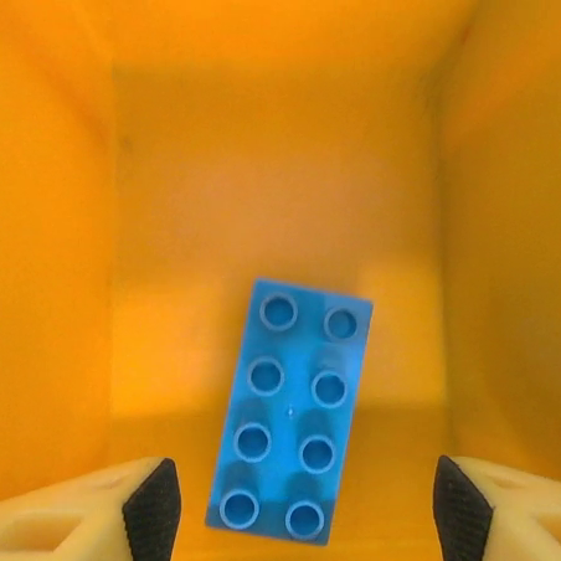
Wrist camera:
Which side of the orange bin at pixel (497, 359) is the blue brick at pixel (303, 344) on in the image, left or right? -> left
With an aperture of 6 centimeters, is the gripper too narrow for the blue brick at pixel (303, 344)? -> No
